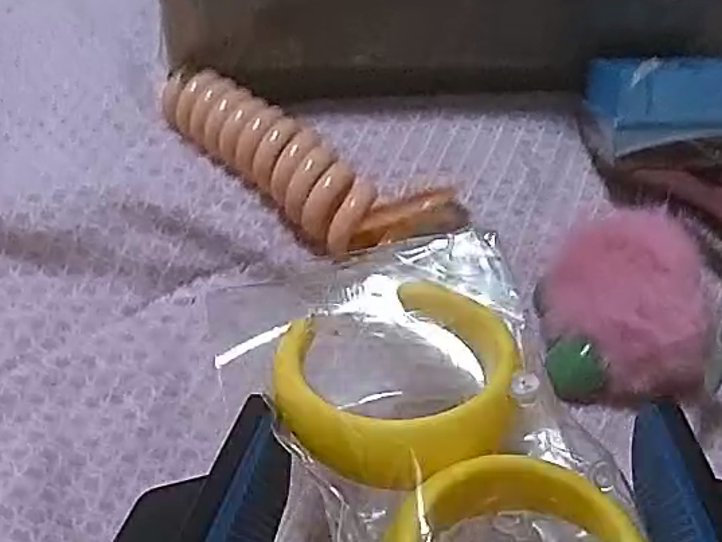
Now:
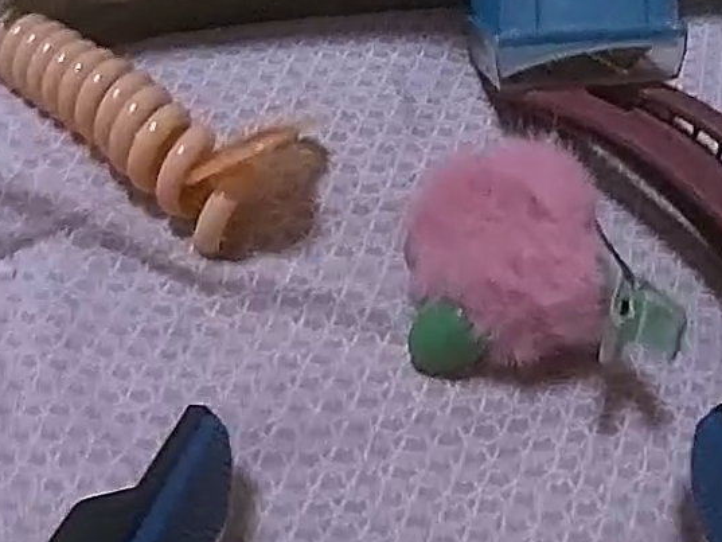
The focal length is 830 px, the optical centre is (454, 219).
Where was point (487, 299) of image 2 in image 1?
[615, 337]
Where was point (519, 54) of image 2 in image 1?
[632, 137]
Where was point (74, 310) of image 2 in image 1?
[251, 333]
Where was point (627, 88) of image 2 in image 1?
[716, 169]
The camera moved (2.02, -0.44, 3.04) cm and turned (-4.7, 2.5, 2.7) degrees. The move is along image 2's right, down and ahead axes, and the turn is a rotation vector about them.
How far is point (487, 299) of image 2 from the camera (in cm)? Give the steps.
In image 1: (615, 337)
Lens distortion: small
With the camera's turn undone = (615, 337) rotated by (4.7, -2.5, -2.7) degrees = (580, 261)
Parallax in x = 580 - 487 = 93 px
Pixels from centre = 580 - 454 = 126 px
Depth = (focal length * move right - pixels from centre * move ahead) / parallax = (830 * 2.02 - 126 * 3.04) / 93 = (1676.6 - 383.04) / 93 = 1293.56 / 93 = 13.9 cm
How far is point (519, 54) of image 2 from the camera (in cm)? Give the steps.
In image 1: (632, 137)
Lens distortion: small
With the camera's turn undone = (632, 137) rotated by (4.7, -2.5, -2.7) degrees = (591, 61)
Parallax in x = 591 - 519 = 72 px
Pixels from centre = 591 - 454 = 137 px
Depth = (focal length * move right - pixels from centre * move ahead) / parallax = (830 * 2.02 - 137 * 3.04) / 72 = (1676.6 - 416.48) / 72 = 1260.12 / 72 = 17.5 cm
